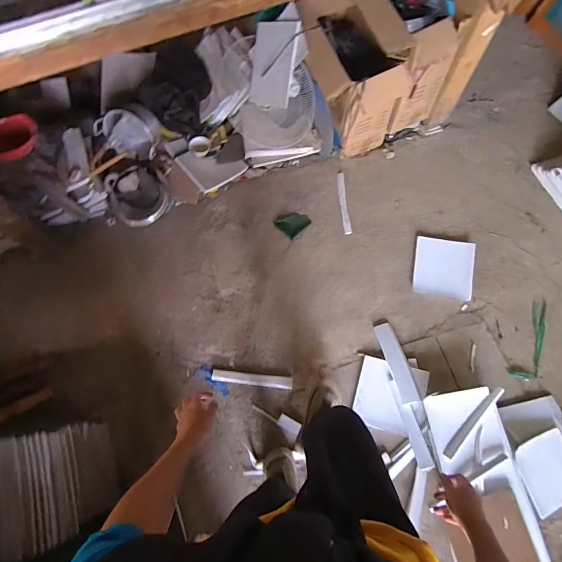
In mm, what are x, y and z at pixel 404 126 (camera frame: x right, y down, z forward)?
(520, -647, 1525)

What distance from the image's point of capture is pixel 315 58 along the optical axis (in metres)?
1.236

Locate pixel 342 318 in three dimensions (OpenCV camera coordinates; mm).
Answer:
(231, 141, 1369)

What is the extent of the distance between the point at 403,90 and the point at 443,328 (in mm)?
878

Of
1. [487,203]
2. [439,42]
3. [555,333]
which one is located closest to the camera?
[439,42]

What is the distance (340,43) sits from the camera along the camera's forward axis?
1252 mm

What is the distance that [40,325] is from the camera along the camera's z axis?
1335 millimetres

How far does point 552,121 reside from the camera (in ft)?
5.169

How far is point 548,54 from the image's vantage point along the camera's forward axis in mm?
1704

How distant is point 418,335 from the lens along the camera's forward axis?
1.328 meters

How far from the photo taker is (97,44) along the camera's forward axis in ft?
2.606

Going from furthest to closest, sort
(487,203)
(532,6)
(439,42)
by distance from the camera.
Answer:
(532,6) → (487,203) → (439,42)

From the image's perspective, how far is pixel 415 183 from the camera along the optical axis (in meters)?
1.547

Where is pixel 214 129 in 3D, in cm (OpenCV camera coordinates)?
(-27.6, -62.7, 150.8)

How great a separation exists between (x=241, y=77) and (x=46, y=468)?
4.957ft

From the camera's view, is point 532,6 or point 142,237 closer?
point 142,237

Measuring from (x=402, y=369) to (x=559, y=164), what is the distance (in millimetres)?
1058

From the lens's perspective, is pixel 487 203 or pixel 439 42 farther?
pixel 487 203

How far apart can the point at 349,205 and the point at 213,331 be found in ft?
2.467

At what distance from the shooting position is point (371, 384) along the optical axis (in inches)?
50.02

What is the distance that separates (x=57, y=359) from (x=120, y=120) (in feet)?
3.131

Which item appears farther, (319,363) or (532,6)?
(532,6)

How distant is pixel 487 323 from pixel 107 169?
62.62 inches
